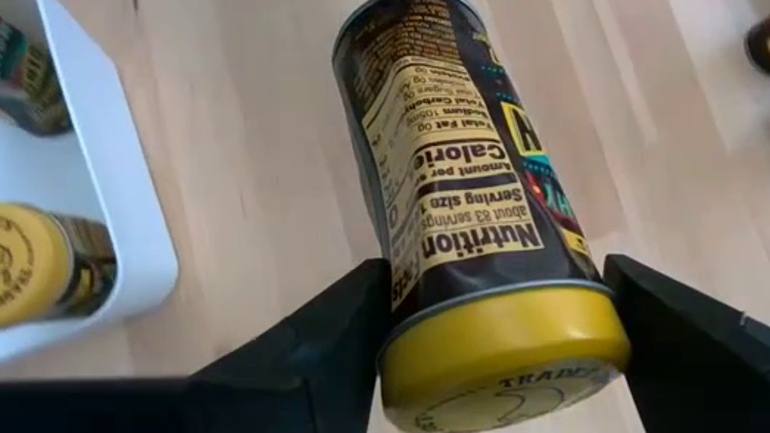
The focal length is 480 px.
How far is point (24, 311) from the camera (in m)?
0.18
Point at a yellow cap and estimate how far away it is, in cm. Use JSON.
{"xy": [518, 352], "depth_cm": 7.3}
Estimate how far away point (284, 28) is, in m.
0.33
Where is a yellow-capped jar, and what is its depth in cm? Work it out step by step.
Location: (43, 254)
Edges: (44, 212), (44, 318)
Apparent size = 318 − 212 = 106 px
Real size ≈ 4.4 cm
Distance = focal length × real size / apparent size = 480 × 4.4 / 106 = 19.9 cm
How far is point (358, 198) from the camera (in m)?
0.32
